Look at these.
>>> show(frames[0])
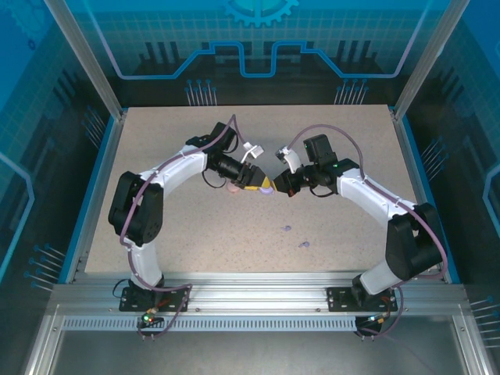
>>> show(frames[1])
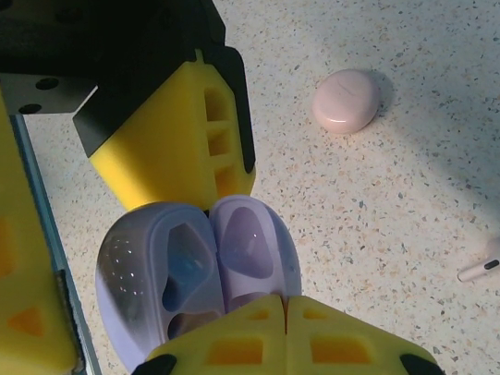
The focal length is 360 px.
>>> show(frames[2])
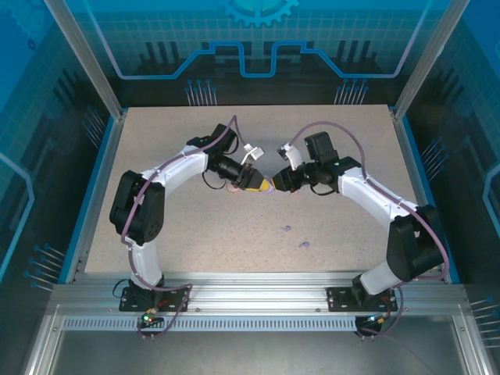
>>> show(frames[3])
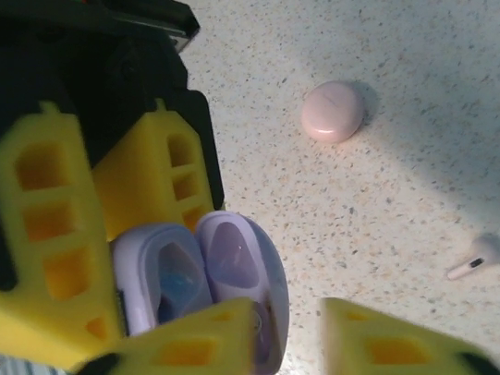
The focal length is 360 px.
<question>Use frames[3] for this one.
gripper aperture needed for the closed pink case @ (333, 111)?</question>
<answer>Probably around 0.048 m.</answer>
